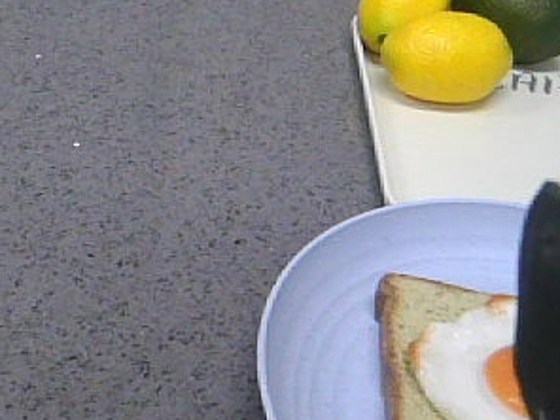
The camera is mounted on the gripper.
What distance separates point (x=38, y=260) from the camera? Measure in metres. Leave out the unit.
0.410
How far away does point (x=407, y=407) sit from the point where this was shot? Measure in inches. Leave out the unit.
13.3
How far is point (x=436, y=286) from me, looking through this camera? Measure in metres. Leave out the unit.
0.393
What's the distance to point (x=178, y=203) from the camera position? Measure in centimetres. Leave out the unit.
45.7
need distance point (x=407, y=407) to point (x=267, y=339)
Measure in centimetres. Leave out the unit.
5.4
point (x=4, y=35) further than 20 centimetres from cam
Yes.
